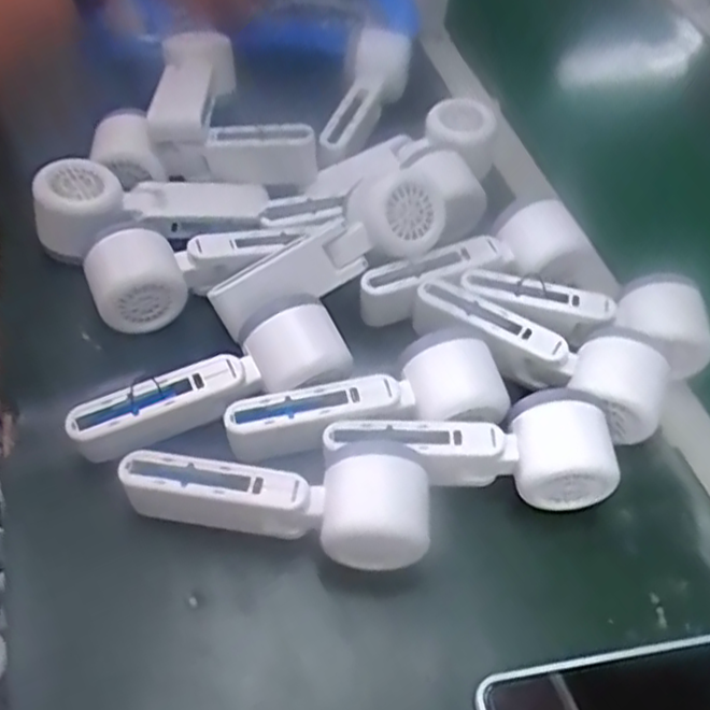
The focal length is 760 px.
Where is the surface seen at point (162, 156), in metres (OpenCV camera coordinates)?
(-0.133, -0.137, 0.524)

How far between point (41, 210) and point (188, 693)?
0.972ft

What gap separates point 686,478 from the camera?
0.460 m

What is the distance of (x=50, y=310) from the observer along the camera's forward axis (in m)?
0.496

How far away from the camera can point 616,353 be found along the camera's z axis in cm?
46.3

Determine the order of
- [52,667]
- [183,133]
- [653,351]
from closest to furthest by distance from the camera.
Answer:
1. [52,667]
2. [653,351]
3. [183,133]

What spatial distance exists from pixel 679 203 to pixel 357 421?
0.881 metres

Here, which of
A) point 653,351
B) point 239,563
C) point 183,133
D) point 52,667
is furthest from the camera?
point 183,133

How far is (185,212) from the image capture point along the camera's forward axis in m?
0.522

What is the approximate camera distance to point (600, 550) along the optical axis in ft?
1.465

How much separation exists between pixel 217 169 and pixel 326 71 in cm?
22.3

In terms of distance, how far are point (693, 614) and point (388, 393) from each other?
0.207 meters

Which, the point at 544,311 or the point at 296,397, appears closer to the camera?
the point at 296,397

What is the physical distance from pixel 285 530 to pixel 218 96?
1.172ft

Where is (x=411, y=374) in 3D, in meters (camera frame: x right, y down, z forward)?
(0.034, 0.012, 0.459)

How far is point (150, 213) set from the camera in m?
0.507

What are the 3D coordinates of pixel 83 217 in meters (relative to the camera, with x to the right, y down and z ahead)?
(-0.171, -0.087, 0.478)

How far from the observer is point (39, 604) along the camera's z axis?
395mm

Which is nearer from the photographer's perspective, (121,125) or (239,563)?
(239,563)

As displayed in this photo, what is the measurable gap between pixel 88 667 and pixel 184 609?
0.053 m

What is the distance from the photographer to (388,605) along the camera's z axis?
1.348ft

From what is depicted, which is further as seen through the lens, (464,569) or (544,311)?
(544,311)

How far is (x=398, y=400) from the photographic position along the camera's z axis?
44.4 centimetres
